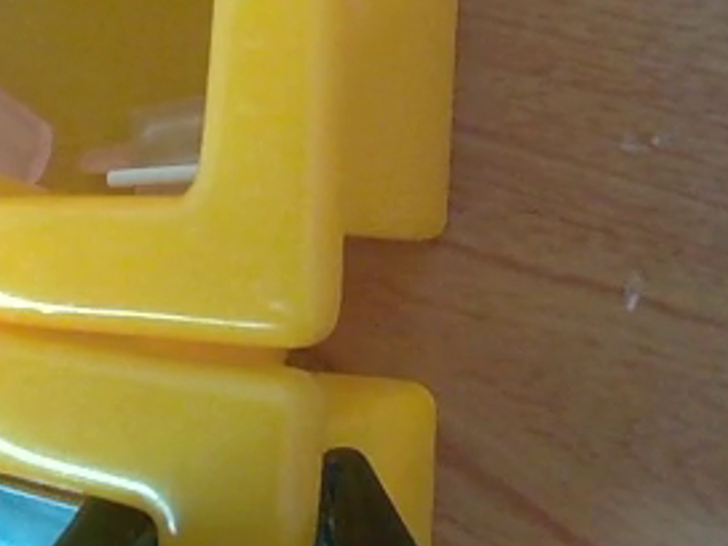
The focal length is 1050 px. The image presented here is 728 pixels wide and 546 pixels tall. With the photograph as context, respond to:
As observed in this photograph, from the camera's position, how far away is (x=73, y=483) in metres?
0.080

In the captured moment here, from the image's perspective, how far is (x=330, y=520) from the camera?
8.0 centimetres

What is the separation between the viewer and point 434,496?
5.84 inches

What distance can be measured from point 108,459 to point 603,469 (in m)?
0.080

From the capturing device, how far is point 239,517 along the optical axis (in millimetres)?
77

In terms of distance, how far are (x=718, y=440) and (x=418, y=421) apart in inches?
1.41

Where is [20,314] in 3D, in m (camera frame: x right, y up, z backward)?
(-0.027, -0.003, -0.080)

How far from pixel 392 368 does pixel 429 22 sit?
48 millimetres

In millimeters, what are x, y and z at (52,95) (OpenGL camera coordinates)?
(-51, 29, -165)

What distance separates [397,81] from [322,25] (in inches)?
2.09

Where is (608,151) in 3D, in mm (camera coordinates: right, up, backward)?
(31, 16, -140)

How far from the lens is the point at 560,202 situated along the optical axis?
142 millimetres

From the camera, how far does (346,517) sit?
8.0 cm

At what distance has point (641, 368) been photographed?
13.9 cm

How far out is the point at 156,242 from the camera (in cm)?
7.7

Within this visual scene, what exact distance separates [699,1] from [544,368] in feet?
0.168

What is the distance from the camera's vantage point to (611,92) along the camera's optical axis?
14.0cm
